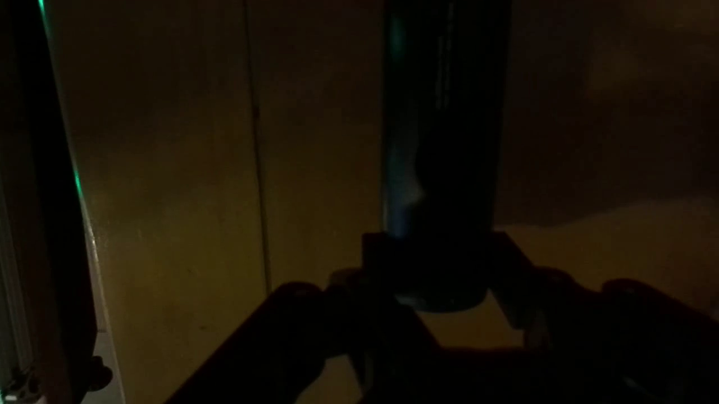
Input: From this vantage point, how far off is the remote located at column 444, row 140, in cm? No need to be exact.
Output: About 13 cm.
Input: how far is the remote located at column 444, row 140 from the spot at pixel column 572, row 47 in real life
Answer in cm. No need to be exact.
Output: About 8 cm.
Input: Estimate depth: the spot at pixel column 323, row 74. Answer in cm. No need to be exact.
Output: About 17 cm.
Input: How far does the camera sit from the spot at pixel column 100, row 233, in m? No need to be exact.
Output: About 0.19 m.
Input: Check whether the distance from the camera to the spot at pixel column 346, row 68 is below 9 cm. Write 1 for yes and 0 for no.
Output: 0
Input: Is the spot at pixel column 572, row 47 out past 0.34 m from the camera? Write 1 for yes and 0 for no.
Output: 0
